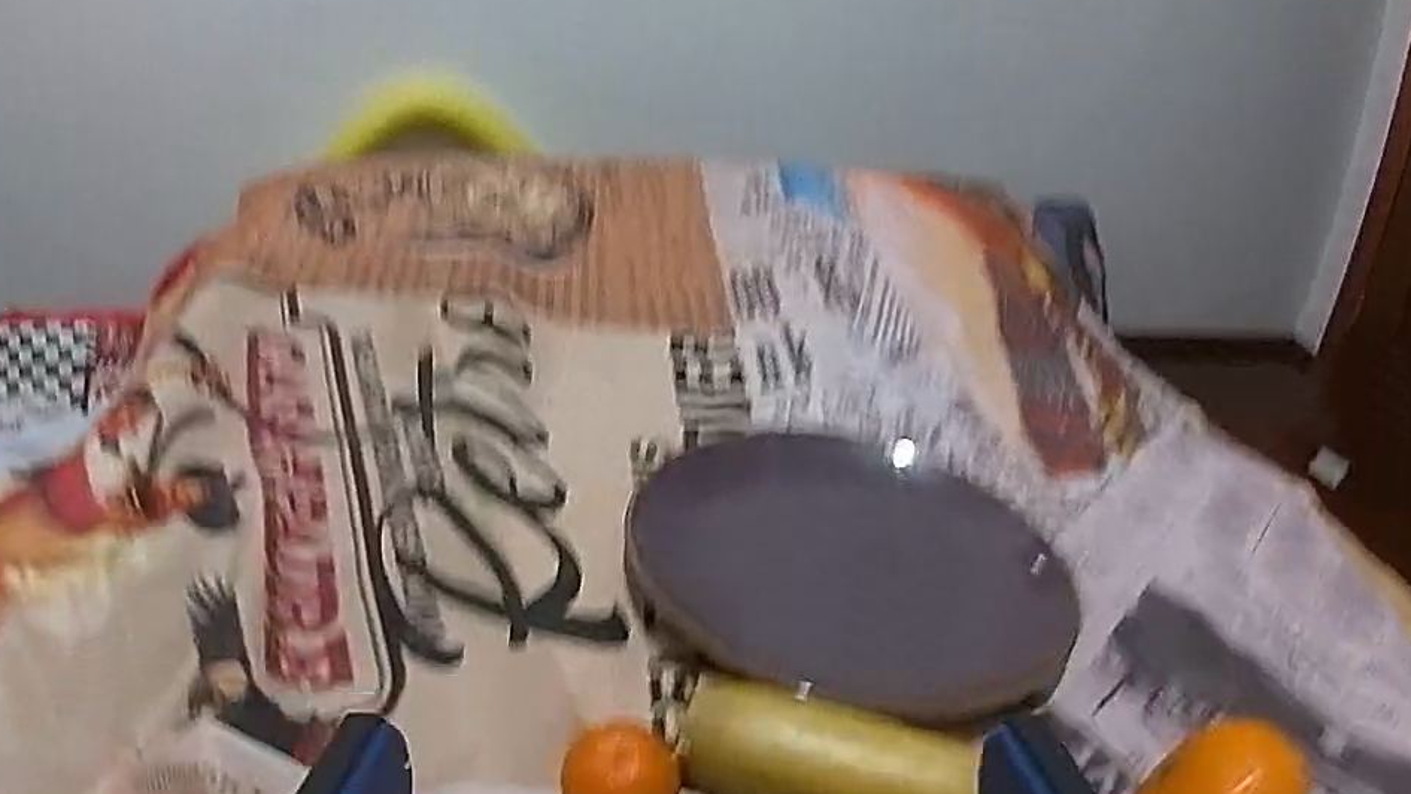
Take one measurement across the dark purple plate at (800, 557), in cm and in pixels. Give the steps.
Real size ≈ 19.1 cm
Edge pixels: (629, 507), (1075, 637)
Size in pixels = √((1075 - 629)² + (637 - 507)²) = 465 px
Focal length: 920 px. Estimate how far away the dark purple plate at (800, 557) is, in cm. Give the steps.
Depth = focal length × real size / size in pixels = 920 × 19.1 / 465 = 37.8 cm
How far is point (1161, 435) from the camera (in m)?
0.522
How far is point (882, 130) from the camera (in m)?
1.464
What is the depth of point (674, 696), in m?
0.326
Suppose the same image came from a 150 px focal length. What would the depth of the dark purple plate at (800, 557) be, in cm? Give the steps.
Depth = focal length × real size / size in pixels = 150 × 19.1 / 465 = 6.2 cm
